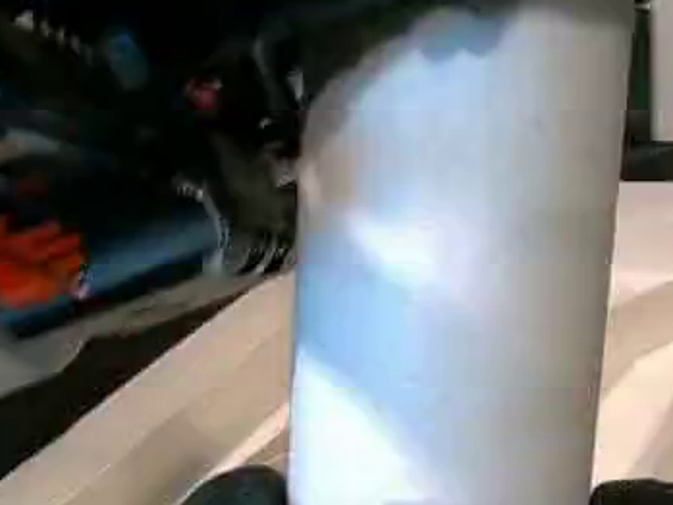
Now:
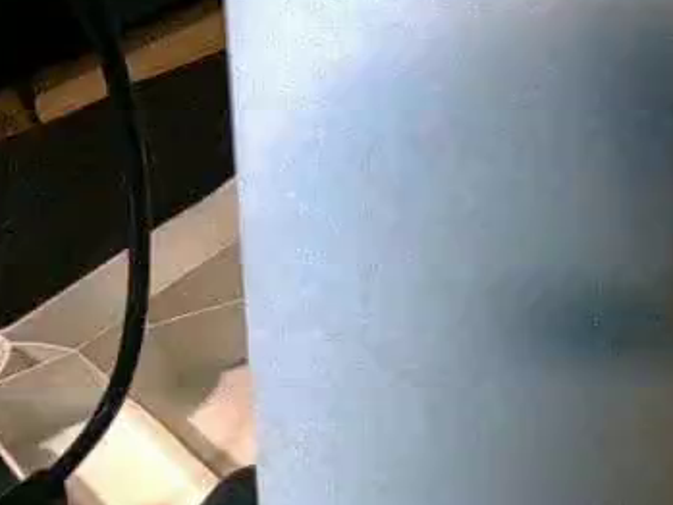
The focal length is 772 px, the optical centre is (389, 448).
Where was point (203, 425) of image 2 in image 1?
out of view
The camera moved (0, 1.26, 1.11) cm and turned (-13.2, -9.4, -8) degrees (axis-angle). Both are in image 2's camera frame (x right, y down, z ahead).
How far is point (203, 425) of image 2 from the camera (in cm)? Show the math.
Same point in image 1: out of view, so can't triangulate
Estimated depth ≈ 34.8 cm
